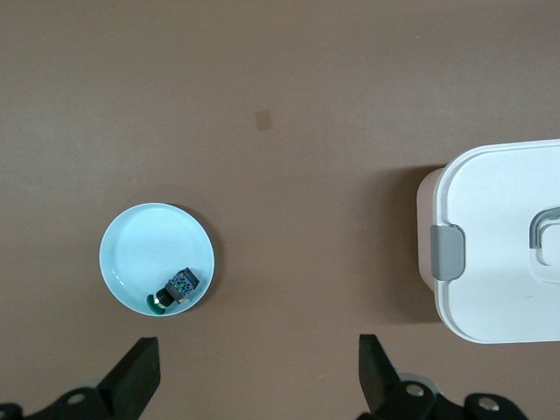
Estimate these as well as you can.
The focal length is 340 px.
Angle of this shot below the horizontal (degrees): 84
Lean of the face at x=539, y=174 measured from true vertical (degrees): 87
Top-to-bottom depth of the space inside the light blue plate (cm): 1.4
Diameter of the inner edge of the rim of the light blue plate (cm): 17.6
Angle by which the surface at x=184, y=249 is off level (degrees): 1
